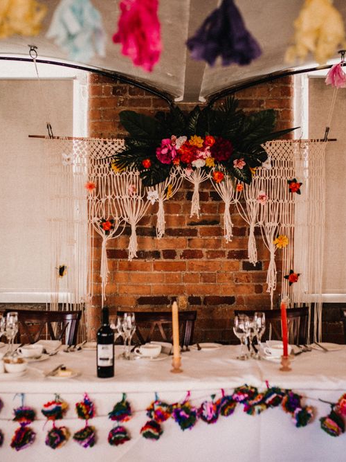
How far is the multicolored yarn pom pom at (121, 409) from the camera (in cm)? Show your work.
Opposite edges: (126, 394), (108, 418)
True size ≈ 11.5 cm
Size in pixels = √((126 - 108)² + (418 - 394)²) = 30 px
Focal length ≈ 470 px
Distance = focal length · true size / size in pixels = 470 · 11.5 / 30 = 180.2 cm
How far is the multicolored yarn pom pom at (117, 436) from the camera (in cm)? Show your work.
Opposite edges: (107, 437), (130, 437)
True size ≈ 9.1 cm
Size in pixels = 130 - 107 = 23 px
Distance = focal length · true size / size in pixels = 470 · 9.1 / 23 = 186.0 cm
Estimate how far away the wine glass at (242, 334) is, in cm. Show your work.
Opposite edges: (240, 314), (244, 359)
True size ≈ 21.8 cm
Size in pixels = √((244 - 240)² + (359 - 314)²) = 45 px
Distance = focal length · true size / size in pixels = 470 · 21.8 / 45 = 227.7 cm
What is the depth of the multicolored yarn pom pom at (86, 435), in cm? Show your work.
Opposite edges: (72, 436), (97, 436)
True size ≈ 9.5 cm
Size in pixels = 97 - 72 = 25 px
Distance = focal length · true size / size in pixels = 470 · 9.5 / 25 = 178.6 cm
